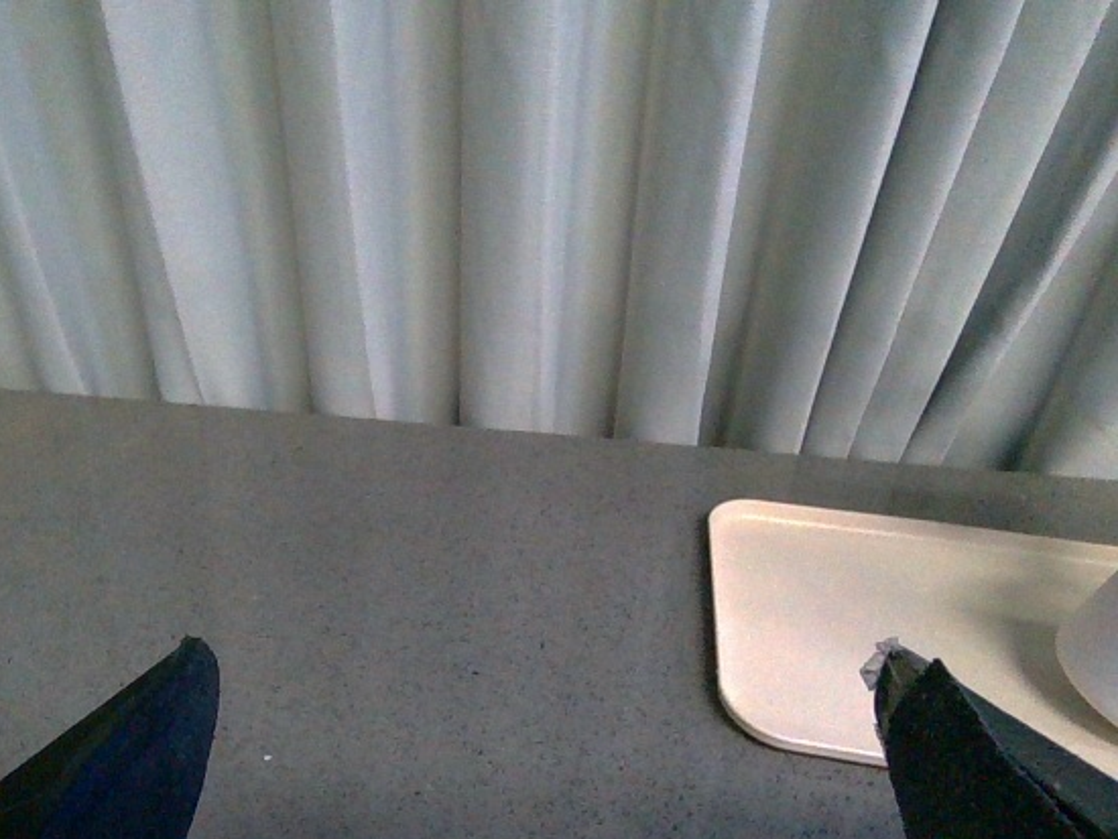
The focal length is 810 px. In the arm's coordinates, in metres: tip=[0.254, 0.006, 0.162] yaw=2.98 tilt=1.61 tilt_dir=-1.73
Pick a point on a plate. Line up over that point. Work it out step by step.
Plate: pixel (814, 612)
Where the gripper would land: below the image
Gap right in the image: about 0.208 m
Gap up in the image: about 0.322 m
Image right, in the arm's axes = (cos(yaw), sin(yaw)) = (cos(2.98), sin(2.98)) = (-0.987, 0.161)
Image up, in the arm's axes = (-sin(yaw), cos(yaw)) = (-0.161, -0.987)
Move = gap right * image right + gap up * image up = 0.208 * (-0.987, 0.161) + 0.322 * (-0.161, -0.987) = (-0.257, -0.284) m
Goal = tip + move = (0.254, 0.006) + (-0.257, -0.284) = (-0.003, -0.278) m
Length of the move = sqrt((-0.257)^2 + (-0.284)^2) = 0.383 m
Lined up before moving (within 0.02 m)? 0.383 >= 0.02, so no
